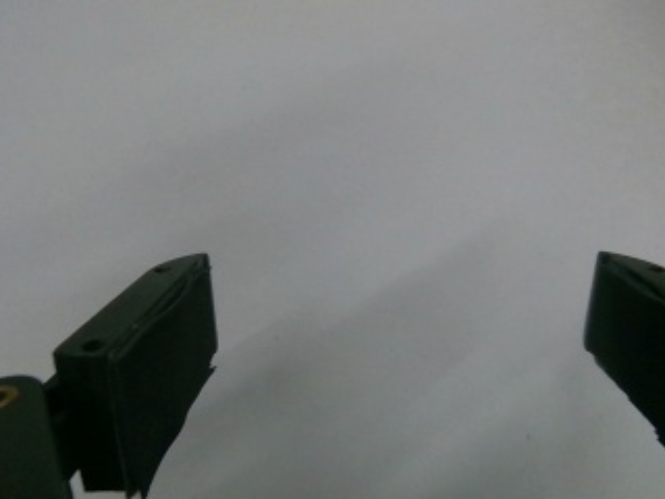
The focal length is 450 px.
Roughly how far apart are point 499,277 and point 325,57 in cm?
10.7

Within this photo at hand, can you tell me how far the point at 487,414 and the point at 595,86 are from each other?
0.433ft

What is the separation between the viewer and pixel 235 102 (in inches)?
6.53

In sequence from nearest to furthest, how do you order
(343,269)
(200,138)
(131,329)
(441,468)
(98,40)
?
1. (131,329)
2. (441,468)
3. (343,269)
4. (200,138)
5. (98,40)

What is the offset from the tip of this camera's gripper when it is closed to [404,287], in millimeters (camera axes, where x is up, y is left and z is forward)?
(-4, -7, 23)

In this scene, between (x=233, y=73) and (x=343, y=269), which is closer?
(x=343, y=269)

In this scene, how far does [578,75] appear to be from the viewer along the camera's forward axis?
17.0cm

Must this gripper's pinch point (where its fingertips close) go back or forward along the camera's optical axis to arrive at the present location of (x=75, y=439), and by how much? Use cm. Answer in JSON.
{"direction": "back", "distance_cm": 4.8}

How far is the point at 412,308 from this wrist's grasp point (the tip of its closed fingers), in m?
0.024

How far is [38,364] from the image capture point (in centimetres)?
12.8

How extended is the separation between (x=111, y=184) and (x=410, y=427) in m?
0.121

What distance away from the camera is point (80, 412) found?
0.209ft

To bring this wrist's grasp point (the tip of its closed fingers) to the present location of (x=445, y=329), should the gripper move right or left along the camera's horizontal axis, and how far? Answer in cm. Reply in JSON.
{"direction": "right", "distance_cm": 1.9}

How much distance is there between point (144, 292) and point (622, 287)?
0.279 feet

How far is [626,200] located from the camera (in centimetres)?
14.7

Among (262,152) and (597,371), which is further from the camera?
(262,152)

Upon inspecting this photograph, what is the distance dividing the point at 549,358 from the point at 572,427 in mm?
19

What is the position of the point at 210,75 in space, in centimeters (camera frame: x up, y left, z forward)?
(6.5, 4.6, 17.2)

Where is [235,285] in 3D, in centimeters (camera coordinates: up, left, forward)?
(-1.1, 2.9, 13.7)

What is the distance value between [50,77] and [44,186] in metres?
0.049

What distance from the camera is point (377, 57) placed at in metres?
0.175

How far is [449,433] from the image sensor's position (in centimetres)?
11.8

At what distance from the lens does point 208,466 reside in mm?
116

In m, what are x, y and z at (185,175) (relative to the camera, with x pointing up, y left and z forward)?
(0.025, 0.049, 0.153)

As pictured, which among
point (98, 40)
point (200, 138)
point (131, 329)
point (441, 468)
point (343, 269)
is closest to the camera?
point (131, 329)

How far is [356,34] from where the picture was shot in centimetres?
18.0

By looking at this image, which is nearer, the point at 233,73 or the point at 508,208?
the point at 508,208
